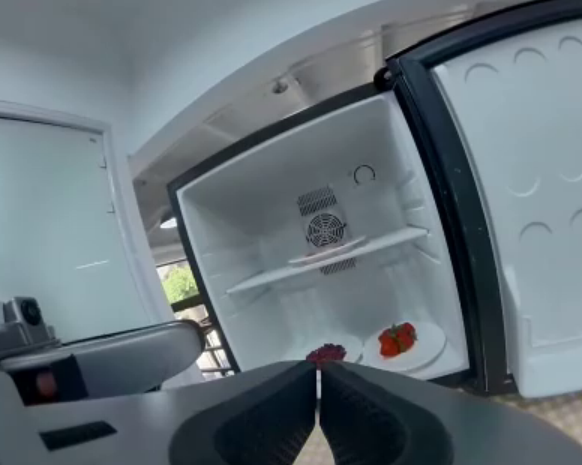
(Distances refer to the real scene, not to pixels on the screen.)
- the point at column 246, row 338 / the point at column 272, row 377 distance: 36.9 centimeters
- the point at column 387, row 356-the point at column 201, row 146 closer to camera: the point at column 387, row 356
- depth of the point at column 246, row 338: 40.9 centimeters
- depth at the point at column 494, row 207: 17.5 centimeters
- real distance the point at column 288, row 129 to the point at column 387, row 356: 41.1 centimeters
